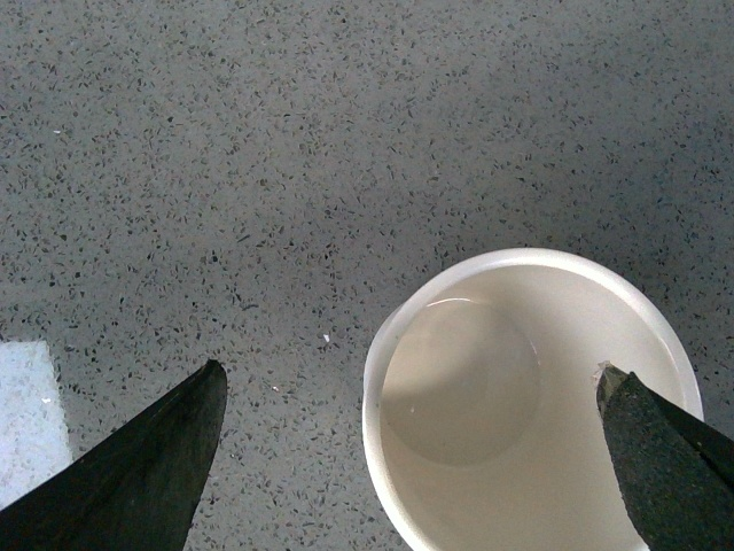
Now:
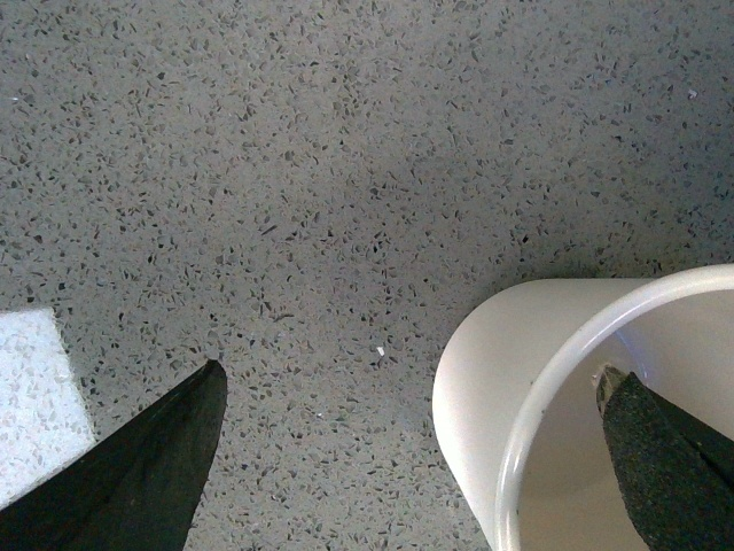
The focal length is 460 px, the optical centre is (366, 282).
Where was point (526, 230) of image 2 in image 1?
[447, 247]
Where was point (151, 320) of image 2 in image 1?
[145, 305]
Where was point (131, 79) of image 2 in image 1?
[147, 121]
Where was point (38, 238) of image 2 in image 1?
[63, 236]
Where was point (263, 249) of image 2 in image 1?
[238, 253]
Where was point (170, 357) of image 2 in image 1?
[157, 335]
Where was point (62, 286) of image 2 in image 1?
[78, 274]
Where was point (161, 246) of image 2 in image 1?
[158, 247]
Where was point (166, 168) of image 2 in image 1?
[168, 187]
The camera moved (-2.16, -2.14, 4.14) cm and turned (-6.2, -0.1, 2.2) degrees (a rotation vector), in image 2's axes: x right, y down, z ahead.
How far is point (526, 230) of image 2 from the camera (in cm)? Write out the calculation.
Same point in image 1: (447, 247)
Lens distortion: small
Corrected for the turn = (447, 247) rotated by (6.2, 0.1, -2.2) degrees = (447, 193)
Parallax in x = 447 - 526 = -79 px
Pixels from centre = 447 - 366 = 81 px
Depth = (focal length * move right - pixels from centre * move ahead) / parallax = (460 * (-2.16) - 81 * 4.14) / (-79) = (-993.6 - 335.34) / (-79) = -1328.94 / (-79) = 16.8 cm
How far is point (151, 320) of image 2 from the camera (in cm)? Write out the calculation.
Same point in image 1: (145, 305)
Lens distortion: small
Corrected for the turn = (145, 305) rotated by (6.2, 0.1, -2.2) degrees = (146, 264)
Parallax in y = 264 - 320 = -56 px
Pixels from centre = 264 - 282 = -18 px
Depth = (focal length * move down - pixels from centre * move ahead) / parallax = (460 * (-2.14) - (-18) * 4.14) / (-56) = (-984.4 - (-74.52)) / (-56) = -909.88 / (-56) = 16.2 cm
